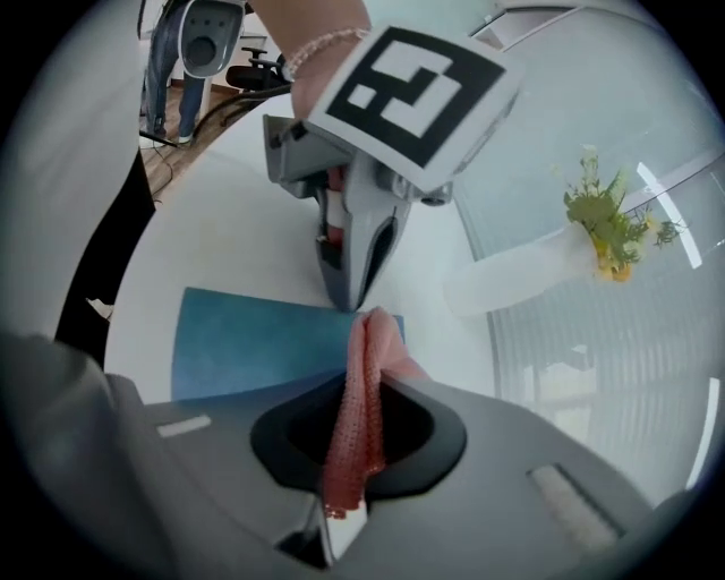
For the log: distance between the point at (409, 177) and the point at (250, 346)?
148 mm
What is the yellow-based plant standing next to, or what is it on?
The plant is beside the white table, on the far side of the glassy-looking area to the right.
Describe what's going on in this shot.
A fisheye view from a gripper shows pink mesh fabric at its jaws, a blue mat on a white table, and another hand-held gripper with a black and white marker, with a plant off to the right.
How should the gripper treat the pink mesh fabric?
Pinch it gently and move slowly so the soft mesh doesn't snag or stretch.
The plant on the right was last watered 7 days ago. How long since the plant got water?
7 days
